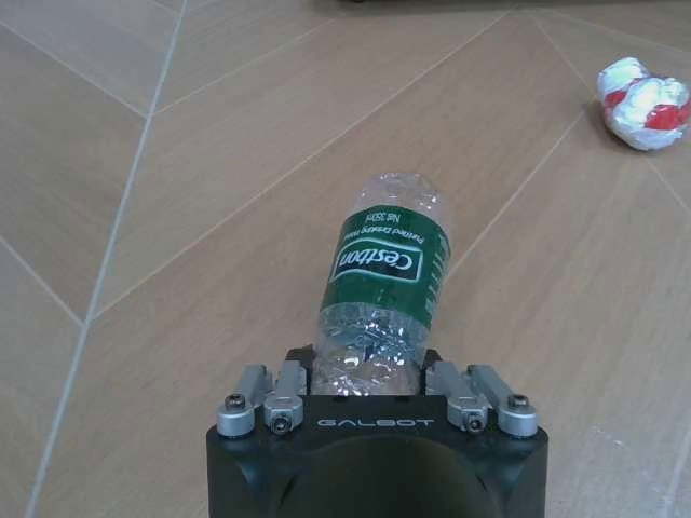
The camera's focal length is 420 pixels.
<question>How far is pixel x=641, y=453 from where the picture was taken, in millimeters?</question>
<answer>It's 206 mm away.</answer>
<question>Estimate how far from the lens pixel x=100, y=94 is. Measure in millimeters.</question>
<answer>Its depth is about 378 mm.</answer>
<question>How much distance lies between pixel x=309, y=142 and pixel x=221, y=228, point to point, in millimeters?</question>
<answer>It comes to 105 mm.</answer>
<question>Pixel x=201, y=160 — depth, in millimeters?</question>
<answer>I'd estimate 328 mm.</answer>
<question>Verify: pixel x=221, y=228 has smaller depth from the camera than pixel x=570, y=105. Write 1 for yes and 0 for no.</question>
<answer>1</answer>
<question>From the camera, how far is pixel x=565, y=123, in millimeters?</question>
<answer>357 mm, roughly.</answer>
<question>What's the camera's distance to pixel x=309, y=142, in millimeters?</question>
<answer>Pixel x=309, y=142 sits about 340 mm away.</answer>
